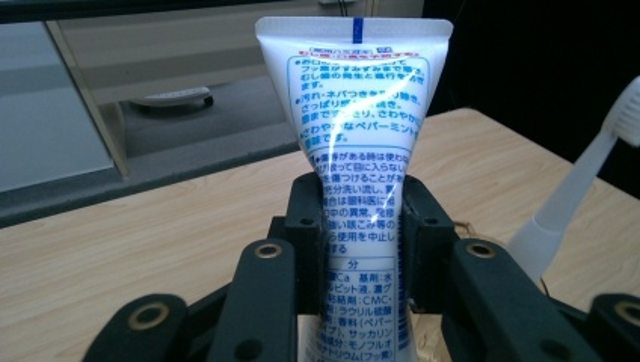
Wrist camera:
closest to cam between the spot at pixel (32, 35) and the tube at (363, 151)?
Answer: It's the tube at (363, 151).
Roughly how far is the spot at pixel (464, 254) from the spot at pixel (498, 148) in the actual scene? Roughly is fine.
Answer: Just about 20 in.
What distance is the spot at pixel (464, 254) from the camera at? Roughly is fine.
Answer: That's 3 in.
